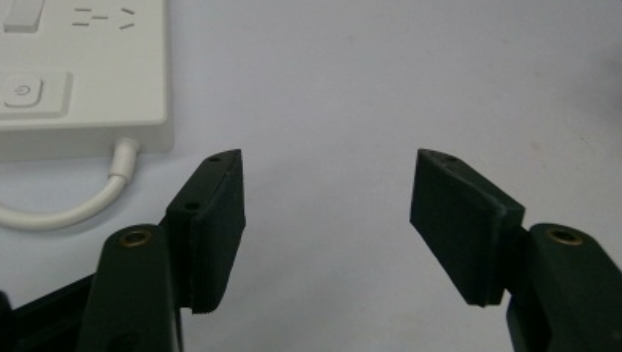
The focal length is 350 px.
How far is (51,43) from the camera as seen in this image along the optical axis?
17.5 centimetres

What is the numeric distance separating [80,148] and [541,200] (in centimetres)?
26.8

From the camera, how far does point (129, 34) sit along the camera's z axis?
0.623 feet

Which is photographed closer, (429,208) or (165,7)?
(429,208)

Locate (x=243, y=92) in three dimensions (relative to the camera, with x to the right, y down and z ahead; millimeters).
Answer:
(-42, -52, 215)

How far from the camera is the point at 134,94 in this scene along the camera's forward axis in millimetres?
170

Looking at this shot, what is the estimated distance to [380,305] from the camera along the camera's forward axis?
0.544 feet

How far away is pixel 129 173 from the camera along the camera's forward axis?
163 mm

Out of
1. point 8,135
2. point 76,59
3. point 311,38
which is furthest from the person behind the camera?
point 311,38

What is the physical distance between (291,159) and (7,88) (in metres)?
0.138

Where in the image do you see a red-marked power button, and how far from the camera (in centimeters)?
[19, 91], 15.4 centimeters

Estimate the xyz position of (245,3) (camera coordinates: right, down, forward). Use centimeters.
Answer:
(-5.1, -13.3, 26.3)

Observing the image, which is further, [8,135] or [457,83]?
[457,83]

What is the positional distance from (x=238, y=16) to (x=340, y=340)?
0.744 feet

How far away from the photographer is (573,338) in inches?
2.08

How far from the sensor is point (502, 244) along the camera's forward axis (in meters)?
0.076

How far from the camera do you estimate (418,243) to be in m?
0.187

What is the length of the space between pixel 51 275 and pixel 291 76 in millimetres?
170
